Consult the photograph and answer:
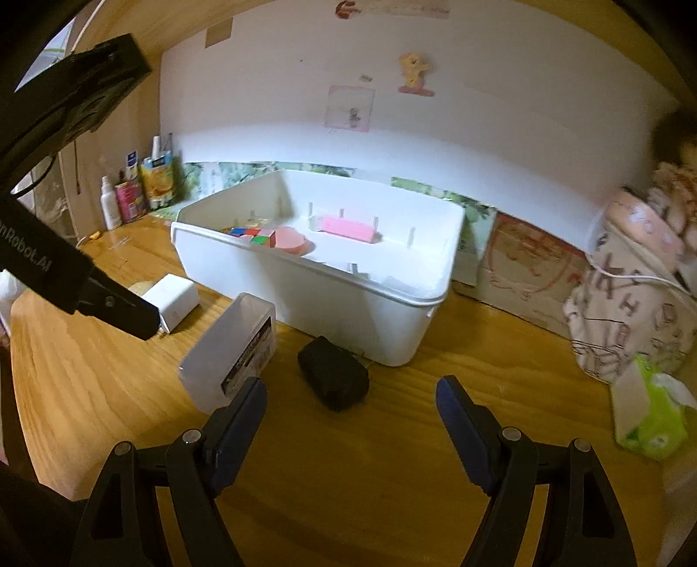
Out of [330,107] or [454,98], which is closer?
[454,98]

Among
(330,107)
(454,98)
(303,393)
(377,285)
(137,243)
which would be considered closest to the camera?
(377,285)

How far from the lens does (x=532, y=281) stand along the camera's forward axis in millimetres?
343

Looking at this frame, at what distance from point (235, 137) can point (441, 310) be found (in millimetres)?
477

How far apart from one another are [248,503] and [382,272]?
29.3cm

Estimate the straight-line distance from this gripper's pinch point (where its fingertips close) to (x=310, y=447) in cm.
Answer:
8.0

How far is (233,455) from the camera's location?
0.236ft

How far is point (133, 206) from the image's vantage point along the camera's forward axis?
0.446 m

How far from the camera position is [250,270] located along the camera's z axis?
22.5cm

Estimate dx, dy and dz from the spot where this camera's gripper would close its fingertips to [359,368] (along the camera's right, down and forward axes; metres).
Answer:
(0.004, 0.009, 0.070)

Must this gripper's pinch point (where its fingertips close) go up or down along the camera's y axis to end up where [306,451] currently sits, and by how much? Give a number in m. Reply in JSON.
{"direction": "down", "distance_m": 0.064}

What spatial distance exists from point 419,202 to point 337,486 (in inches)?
13.81

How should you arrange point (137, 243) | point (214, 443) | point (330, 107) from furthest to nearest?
1. point (137, 243)
2. point (330, 107)
3. point (214, 443)

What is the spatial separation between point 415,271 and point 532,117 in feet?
0.902

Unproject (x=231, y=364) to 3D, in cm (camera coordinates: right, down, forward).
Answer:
(-7.5, 3.6, 15.4)

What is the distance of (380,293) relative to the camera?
17.7 cm

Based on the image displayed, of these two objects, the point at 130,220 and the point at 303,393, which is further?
the point at 130,220

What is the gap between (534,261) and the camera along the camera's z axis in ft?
1.069

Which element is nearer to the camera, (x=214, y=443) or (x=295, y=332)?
(x=214, y=443)

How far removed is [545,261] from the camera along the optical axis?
0.318m

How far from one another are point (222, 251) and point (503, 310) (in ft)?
1.088

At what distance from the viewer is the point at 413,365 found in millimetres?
236

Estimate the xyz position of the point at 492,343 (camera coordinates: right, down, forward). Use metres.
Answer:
(0.152, 0.039, 0.264)

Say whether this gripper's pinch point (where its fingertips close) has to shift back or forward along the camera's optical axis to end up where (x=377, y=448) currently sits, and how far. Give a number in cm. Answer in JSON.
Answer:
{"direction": "forward", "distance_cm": 4.5}

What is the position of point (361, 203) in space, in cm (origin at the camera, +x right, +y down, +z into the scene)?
(1.4, -16.0, 39.0)

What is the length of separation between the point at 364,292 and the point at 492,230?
0.261 metres

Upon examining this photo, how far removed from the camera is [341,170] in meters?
0.377
